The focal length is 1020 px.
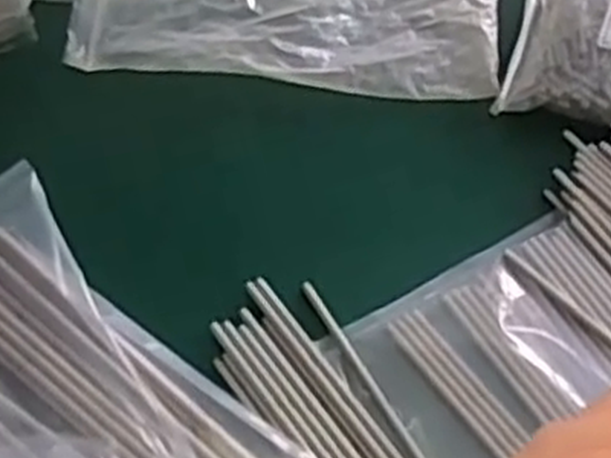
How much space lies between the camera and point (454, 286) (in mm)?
607

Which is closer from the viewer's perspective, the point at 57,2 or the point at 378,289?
the point at 378,289

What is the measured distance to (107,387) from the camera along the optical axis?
0.557 metres

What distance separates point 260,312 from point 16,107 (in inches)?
9.01

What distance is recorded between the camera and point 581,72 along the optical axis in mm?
657

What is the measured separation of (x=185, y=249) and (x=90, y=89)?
0.129 meters

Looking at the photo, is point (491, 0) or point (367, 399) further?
point (491, 0)

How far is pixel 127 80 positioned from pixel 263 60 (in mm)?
92

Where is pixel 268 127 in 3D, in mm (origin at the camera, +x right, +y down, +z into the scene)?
(-25, -67, 675)

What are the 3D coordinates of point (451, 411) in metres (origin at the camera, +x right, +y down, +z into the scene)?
(0.081, 0.101, 0.567)

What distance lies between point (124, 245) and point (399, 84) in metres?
0.210

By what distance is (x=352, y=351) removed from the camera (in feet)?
1.911

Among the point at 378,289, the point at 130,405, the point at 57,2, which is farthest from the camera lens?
the point at 57,2

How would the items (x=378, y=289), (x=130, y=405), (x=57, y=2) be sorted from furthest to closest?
(x=57, y=2) → (x=378, y=289) → (x=130, y=405)

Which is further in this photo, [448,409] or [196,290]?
[196,290]

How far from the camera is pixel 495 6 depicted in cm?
72.4

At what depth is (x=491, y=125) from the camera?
2.195ft

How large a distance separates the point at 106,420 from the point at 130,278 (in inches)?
4.78

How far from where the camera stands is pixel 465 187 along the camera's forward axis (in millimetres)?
658

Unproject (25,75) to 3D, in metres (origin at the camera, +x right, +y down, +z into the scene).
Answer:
(-0.188, -0.103, 0.687)

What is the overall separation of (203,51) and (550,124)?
0.235 meters

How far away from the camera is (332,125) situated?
2.209ft

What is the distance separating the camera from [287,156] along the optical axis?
2.196ft
